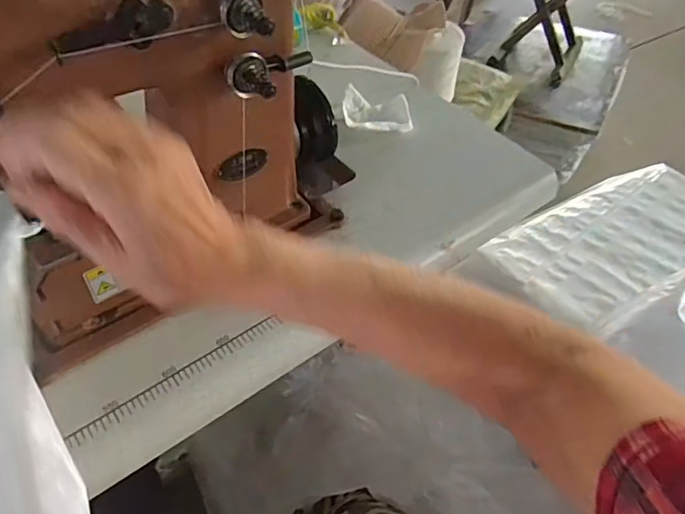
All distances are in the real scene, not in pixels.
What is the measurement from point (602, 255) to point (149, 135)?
2.556ft

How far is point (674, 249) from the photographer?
873mm

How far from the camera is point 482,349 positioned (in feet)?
0.989

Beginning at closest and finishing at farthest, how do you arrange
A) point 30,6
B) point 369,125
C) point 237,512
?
1. point 30,6
2. point 369,125
3. point 237,512

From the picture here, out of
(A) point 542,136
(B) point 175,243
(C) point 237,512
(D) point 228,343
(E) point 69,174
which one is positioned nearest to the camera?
(E) point 69,174

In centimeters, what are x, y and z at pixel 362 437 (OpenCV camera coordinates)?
(3.2, 29.7, 86.6)

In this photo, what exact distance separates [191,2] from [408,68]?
862 mm

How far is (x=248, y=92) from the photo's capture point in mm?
389

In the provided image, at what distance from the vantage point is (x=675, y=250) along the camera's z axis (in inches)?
34.30

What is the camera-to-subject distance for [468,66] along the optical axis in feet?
4.459

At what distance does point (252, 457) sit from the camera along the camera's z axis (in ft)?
3.061

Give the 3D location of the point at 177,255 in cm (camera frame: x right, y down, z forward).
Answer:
(-8.6, -0.1, 27.0)

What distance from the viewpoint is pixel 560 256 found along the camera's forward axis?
840 mm

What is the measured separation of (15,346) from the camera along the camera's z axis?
1.120 feet

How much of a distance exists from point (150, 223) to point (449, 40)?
104.2cm

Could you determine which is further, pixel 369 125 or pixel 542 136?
pixel 542 136

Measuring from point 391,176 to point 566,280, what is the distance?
35.7 cm

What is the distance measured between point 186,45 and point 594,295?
0.661 metres

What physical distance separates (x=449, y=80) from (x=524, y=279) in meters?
0.591

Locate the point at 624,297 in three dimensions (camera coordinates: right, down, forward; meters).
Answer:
(0.400, 0.058, 0.770)

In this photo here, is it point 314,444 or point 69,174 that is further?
point 314,444

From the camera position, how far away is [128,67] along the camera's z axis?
0.343m

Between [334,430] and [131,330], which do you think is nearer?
[131,330]
